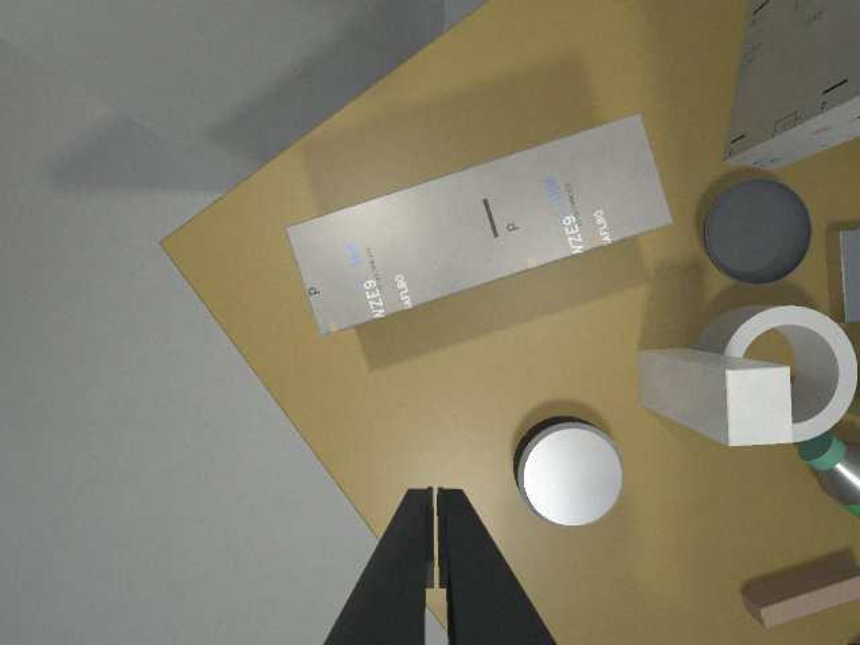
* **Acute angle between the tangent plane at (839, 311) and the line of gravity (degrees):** 2°
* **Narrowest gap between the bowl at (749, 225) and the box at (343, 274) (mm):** 79mm
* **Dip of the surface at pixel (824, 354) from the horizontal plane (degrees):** 90°
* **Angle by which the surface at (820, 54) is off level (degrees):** 90°
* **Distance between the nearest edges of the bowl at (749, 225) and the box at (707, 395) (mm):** 64mm
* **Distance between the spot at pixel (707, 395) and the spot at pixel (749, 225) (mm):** 187mm
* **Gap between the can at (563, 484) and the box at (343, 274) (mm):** 123mm
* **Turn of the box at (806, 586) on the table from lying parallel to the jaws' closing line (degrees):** 19°
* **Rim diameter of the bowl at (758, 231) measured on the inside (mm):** 83mm
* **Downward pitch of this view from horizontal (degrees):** 88°
